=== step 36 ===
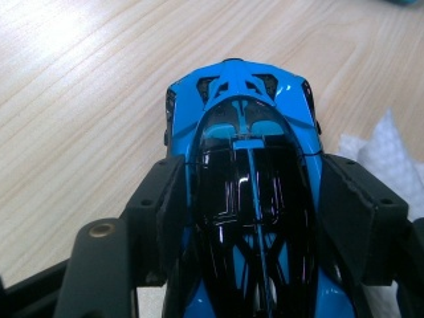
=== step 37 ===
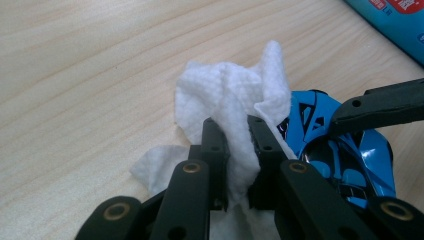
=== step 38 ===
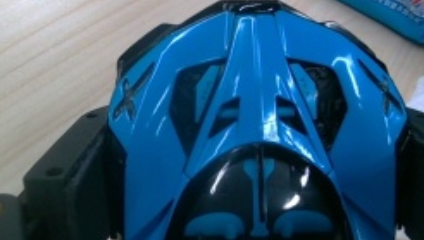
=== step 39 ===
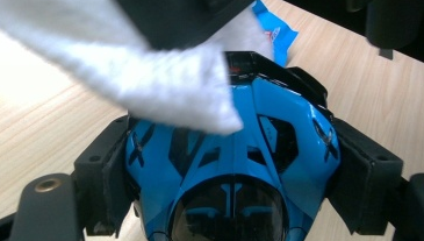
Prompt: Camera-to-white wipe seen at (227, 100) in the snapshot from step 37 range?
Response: 3.6 inches

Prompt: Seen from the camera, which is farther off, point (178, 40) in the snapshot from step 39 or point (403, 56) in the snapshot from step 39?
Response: point (403, 56) in the snapshot from step 39

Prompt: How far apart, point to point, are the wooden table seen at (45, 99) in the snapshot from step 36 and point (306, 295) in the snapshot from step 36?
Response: 6.4 inches

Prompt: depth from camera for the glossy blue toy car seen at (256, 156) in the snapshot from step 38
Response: 2.8 inches

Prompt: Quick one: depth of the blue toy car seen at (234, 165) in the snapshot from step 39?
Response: 2.8 inches

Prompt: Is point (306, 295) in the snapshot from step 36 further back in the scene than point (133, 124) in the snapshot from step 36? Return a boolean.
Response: false

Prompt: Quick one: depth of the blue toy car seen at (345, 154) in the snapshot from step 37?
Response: 4.1 inches

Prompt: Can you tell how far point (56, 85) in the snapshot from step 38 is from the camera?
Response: 7.1 inches

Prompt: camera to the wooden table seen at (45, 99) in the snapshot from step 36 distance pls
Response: 6.4 inches

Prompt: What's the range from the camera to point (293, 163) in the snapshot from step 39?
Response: 2.9 inches

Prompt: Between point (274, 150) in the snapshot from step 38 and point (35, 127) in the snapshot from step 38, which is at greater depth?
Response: point (35, 127) in the snapshot from step 38

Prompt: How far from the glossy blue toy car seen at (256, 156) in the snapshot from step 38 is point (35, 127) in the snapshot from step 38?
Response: 5.2 inches

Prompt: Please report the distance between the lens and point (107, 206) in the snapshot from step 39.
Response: 2.7 inches

